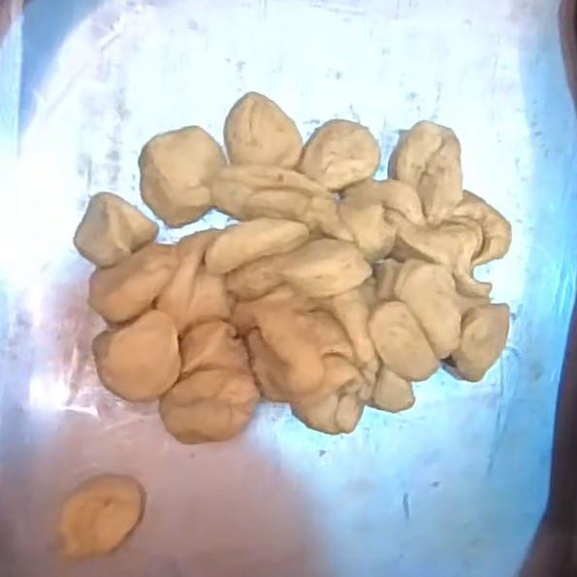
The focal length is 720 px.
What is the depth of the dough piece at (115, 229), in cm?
33.1
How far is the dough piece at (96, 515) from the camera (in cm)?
34.1
